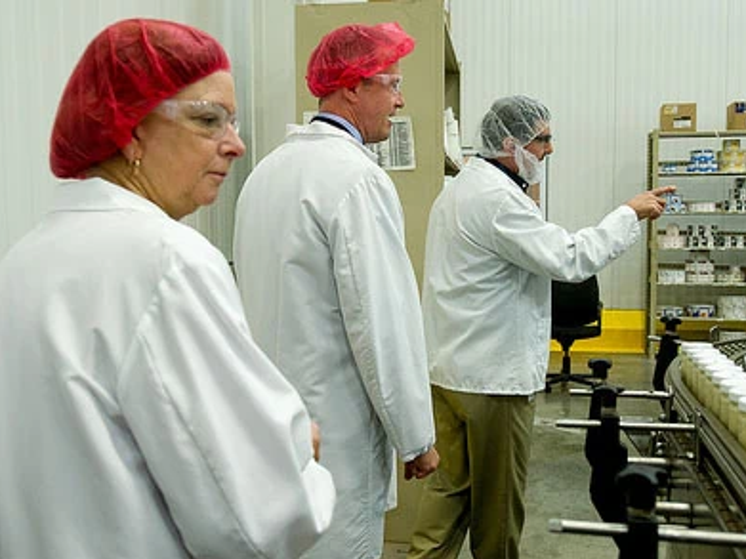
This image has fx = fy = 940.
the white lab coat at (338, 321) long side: 0.90 m
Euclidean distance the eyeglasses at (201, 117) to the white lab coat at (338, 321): 0.72 m
